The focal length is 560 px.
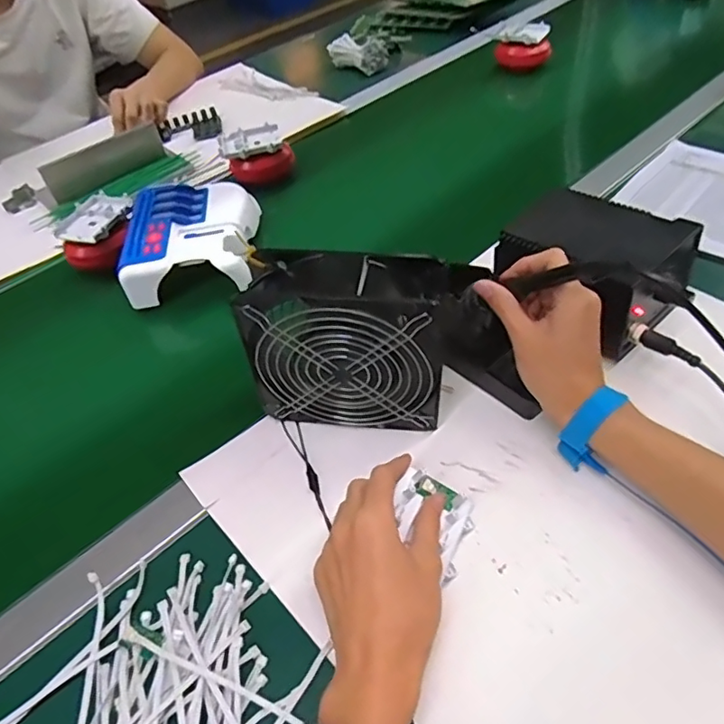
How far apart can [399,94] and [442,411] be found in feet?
2.15

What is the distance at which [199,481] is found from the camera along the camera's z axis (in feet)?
1.51

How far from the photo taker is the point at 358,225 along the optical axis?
96.1cm

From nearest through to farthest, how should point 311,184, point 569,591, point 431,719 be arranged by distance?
1. point 431,719
2. point 569,591
3. point 311,184

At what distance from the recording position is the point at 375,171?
966 mm

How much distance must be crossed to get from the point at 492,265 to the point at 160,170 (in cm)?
52.5

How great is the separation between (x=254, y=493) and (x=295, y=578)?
0.08 metres

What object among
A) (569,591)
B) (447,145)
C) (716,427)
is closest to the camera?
(569,591)

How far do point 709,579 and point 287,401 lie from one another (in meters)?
0.33

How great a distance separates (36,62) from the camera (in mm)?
1002

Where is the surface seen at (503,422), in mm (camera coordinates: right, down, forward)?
(121, 51, 478)

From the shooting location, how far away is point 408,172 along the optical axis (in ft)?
3.25

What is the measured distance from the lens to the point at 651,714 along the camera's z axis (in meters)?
0.33

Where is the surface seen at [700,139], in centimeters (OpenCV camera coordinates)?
(44.7, -29.3, 73.8)

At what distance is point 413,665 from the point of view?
30.4cm

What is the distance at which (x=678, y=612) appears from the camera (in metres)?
0.36

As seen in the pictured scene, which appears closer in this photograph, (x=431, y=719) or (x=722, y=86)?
(x=431, y=719)

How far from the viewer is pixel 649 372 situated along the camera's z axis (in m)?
0.49

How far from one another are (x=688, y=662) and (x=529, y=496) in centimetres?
13.9

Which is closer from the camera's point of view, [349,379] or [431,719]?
[431,719]

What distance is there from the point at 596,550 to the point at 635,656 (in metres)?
0.07

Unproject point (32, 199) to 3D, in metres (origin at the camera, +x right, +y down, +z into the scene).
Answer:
(-0.474, -0.234, 0.804)

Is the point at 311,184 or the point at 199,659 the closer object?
the point at 199,659
